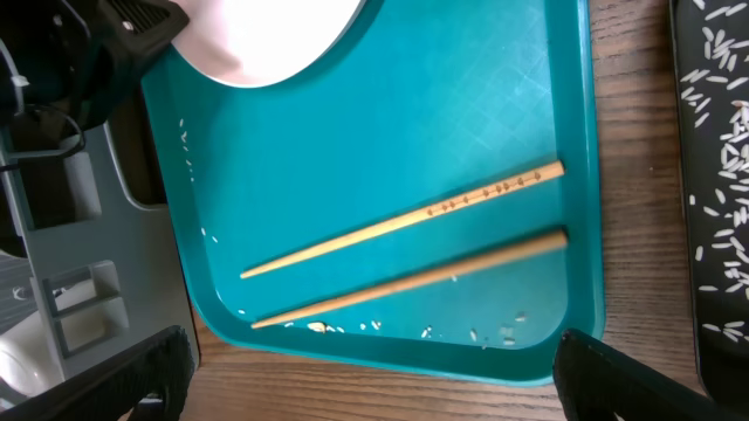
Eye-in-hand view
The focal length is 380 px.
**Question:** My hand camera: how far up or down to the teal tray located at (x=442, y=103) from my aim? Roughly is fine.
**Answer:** Up by 4cm.

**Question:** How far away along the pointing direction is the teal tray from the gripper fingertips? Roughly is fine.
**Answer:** 14cm.

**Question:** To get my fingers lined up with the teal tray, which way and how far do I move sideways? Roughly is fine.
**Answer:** Right by 4cm.

